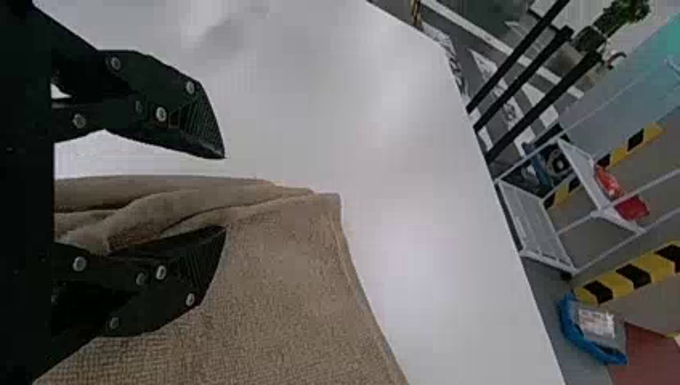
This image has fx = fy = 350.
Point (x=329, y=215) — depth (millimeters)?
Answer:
Roughly 279mm from the viewpoint.
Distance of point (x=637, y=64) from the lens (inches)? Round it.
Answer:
80in, roughly.
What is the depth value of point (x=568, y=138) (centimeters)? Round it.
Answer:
Its depth is about 230cm.
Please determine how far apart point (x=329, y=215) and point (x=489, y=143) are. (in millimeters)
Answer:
That's roughly 2656mm.
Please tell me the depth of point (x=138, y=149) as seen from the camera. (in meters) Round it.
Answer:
Point (x=138, y=149) sits about 0.25m away.
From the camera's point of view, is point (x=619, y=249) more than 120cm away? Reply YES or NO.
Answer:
YES
